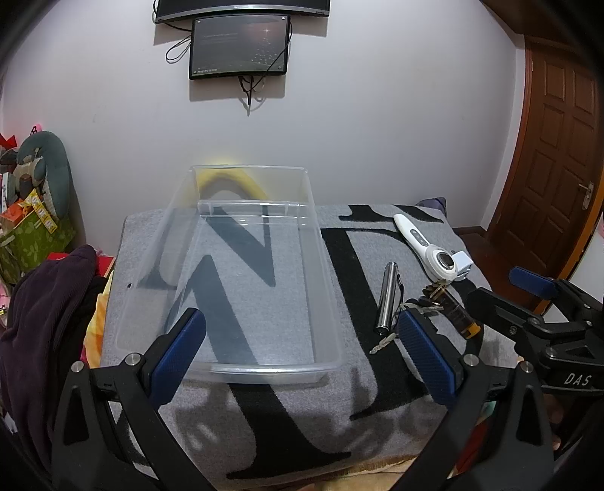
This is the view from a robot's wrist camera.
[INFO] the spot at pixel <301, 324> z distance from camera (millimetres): 227
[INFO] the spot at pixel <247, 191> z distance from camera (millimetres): 321
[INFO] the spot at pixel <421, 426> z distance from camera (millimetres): 150
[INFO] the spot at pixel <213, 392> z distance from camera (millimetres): 162
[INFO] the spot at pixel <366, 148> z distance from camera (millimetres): 1126
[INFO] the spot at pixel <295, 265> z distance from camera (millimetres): 284
